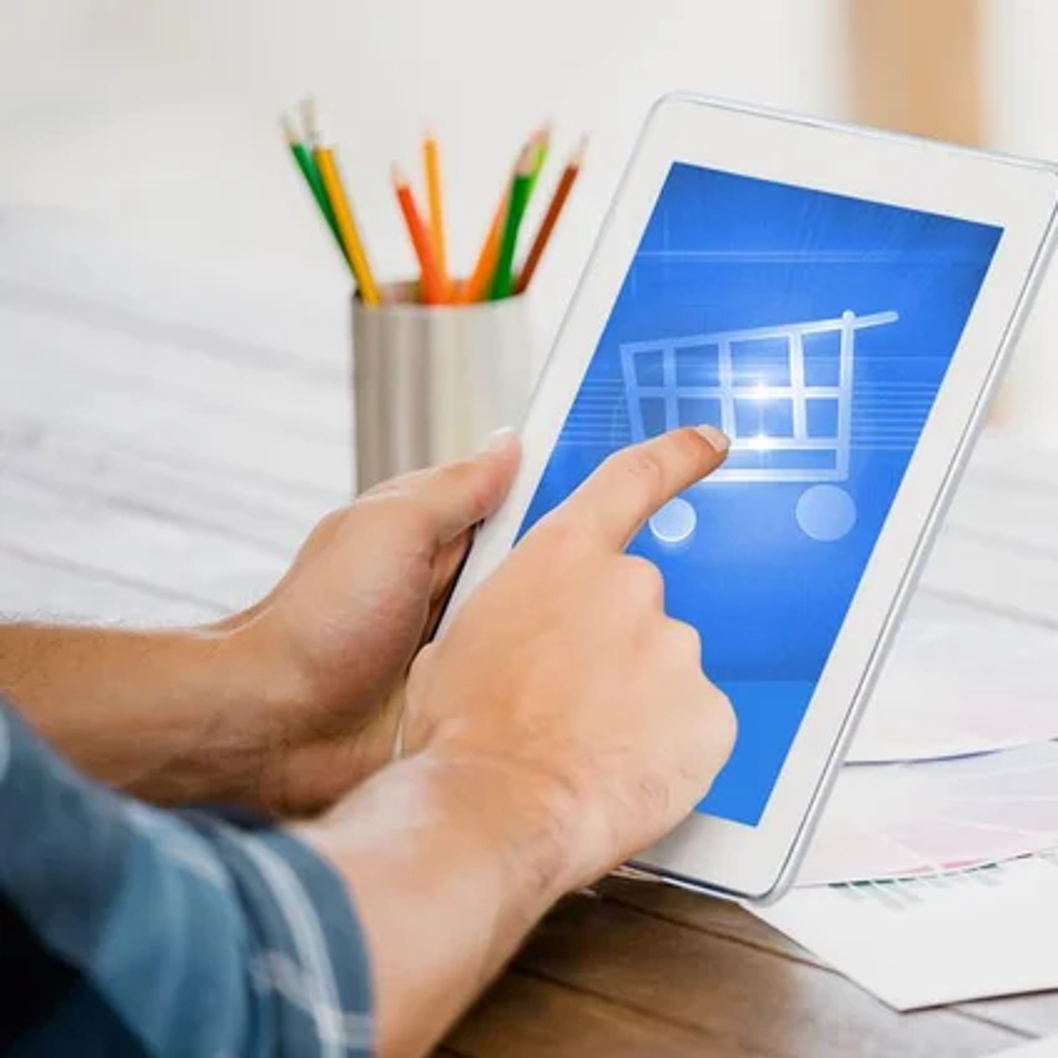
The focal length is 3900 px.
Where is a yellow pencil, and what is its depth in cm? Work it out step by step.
Pixel: (435, 215)
Edge pixels: (430, 133), (440, 303)
Apparent size = sqrt((440 - 430)^2 + (303 - 133)^2) = 170 px
Physical size: about 7.1 cm
Distance = focal length * physical size / apparent size = 3900 * 7.1 / 170 = 162.9 cm
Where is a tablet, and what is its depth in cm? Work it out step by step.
Pixel: (812, 417)
Edge pixels: (714, 889), (834, 126)
Apparent size = sqrt((834 - 714)^2 + (889 - 126)^2) = 772 px
Physical size: about 26.5 cm
Distance = focal length * physical size / apparent size = 3900 * 26.5 / 772 = 133.9 cm
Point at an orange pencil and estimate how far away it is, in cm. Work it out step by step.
Pixel: (497, 228)
Edge pixels: (467, 303), (540, 128)
Apparent size = sqrt((540 - 467)^2 + (303 - 128)^2) = 190 px
Physical size: about 7.9 cm
Distance = focal length * physical size / apparent size = 3900 * 7.9 / 190 = 162.2 cm
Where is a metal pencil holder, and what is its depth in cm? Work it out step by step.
Pixel: (435, 380)
Edge pixels: (355, 447), (525, 303)
Apparent size = sqrt((525 - 355)^2 + (447 - 303)^2) = 223 px
Physical size: about 9.2 cm
Distance = focal length * physical size / apparent size = 3900 * 9.2 / 223 = 160.9 cm
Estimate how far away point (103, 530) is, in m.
1.696
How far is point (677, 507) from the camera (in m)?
1.347
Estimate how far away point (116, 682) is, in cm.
138.0
